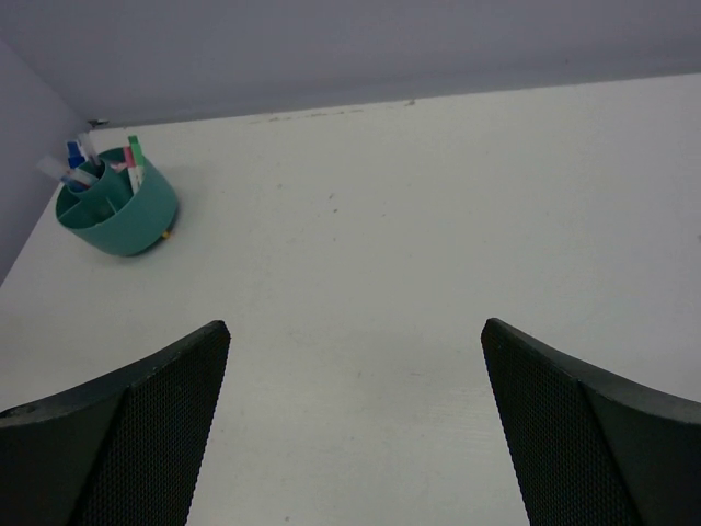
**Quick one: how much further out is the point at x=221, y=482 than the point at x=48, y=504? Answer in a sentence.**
From the viewpoint, the point at x=221, y=482 is farther than the point at x=48, y=504 by approximately 0.397 meters.

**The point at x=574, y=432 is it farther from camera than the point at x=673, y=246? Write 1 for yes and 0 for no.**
0

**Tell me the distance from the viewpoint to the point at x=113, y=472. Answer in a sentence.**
The point at x=113, y=472 has a depth from the camera of 0.082 meters.

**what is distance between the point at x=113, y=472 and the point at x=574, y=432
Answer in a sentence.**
Taking depth into account, the point at x=113, y=472 and the point at x=574, y=432 are 0.092 meters apart.

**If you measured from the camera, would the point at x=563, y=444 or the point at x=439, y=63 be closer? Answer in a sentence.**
Between the point at x=563, y=444 and the point at x=439, y=63, the lens is nearest to the point at x=563, y=444.

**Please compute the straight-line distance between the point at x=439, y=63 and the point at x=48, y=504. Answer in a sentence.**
In the real scene, the point at x=439, y=63 and the point at x=48, y=504 are separated by 0.700 meters, point to point.

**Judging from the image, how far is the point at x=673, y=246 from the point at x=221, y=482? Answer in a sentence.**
The vector from the point at x=673, y=246 to the point at x=221, y=482 has a length of 0.552 meters.

